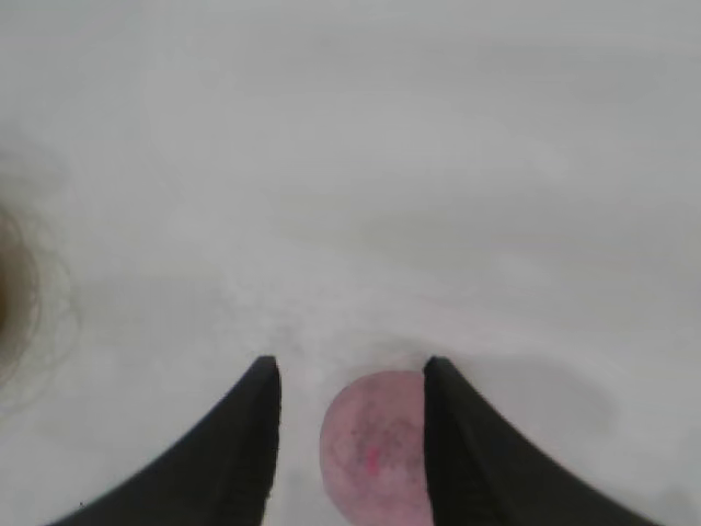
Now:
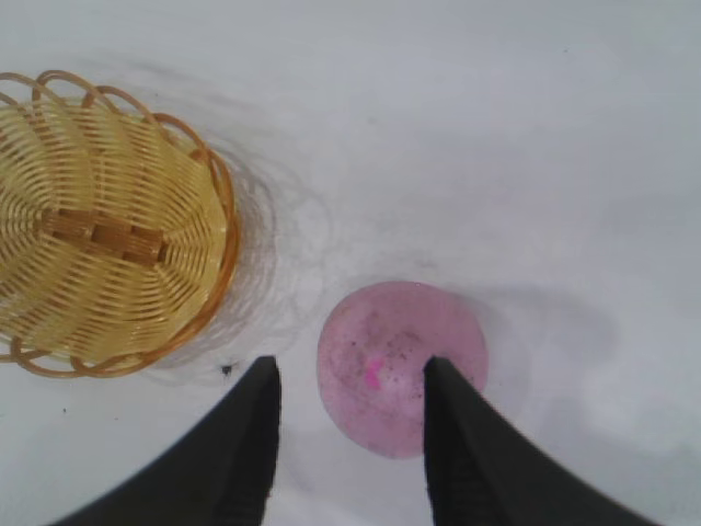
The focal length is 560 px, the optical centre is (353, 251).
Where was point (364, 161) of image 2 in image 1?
[354, 264]
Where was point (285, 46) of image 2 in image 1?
[282, 166]
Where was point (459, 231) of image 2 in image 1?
[442, 324]
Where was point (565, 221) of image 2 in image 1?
[533, 313]
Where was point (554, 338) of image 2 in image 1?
[532, 419]
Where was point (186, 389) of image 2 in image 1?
hidden
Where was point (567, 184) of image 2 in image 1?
[533, 280]
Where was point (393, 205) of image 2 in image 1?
[382, 302]
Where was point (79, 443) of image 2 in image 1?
out of view
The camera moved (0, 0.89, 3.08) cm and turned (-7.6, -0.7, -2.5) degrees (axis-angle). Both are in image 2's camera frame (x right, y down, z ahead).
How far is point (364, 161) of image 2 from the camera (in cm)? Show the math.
Match in image 1: (354, 264)
Lens distortion: small
Without the rotation = (354, 264) rotated by (7.6, 0.7, 2.5) degrees = (362, 190)
Shift in y = 190 − 161 = 29 px
Pixels from centre = 190 − 251 = -61 px
Depth = (focal length × move down − pixels from centre × move ahead) / shift = (560 × 0.89 − (-61) × 3.08) / 29 = (498.4 − (-187.88)) / 29 = 686.28 / 29 = 23.7 cm
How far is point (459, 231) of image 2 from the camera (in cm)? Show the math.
Match in image 1: (442, 324)
Lens distortion: small
Without the rotation = (442, 324) rotated by (7.6, 0.7, 2.5) degrees = (447, 253)
Shift in y = 253 − 231 = 22 px
Pixels from centre = 253 − 251 = 2 px
Depth = (focal length × move down − pixels from centre × move ahead) / shift = (560 × 0.89 − 2 × 3.08) / 22 = (498.4 − 6.16) / 22 = 492.24 / 22 = 22.4 cm
